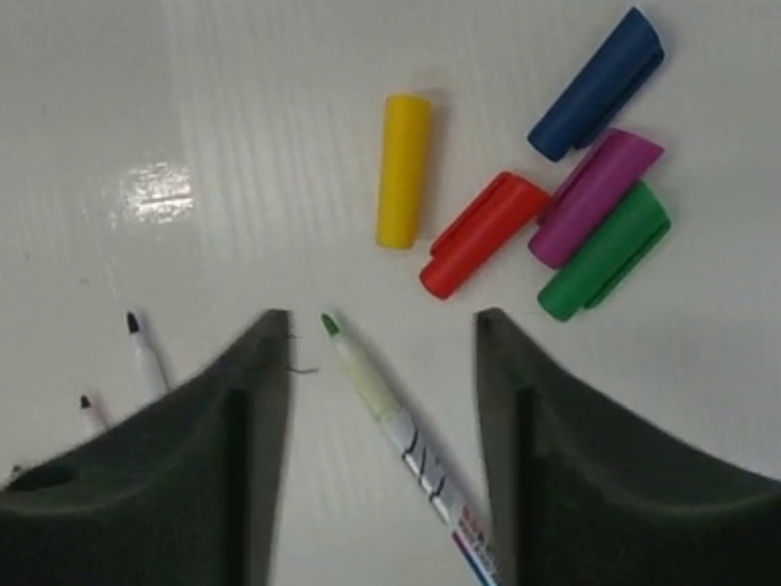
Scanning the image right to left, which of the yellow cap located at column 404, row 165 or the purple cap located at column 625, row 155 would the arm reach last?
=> The yellow cap
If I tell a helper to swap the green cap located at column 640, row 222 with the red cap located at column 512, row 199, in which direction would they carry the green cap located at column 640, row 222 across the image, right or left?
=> Left
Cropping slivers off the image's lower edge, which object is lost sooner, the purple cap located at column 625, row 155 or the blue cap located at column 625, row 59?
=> The purple cap
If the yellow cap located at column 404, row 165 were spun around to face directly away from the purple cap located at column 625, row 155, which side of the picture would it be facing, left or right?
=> Left
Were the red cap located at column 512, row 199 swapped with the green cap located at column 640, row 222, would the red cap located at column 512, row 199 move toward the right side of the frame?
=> Yes
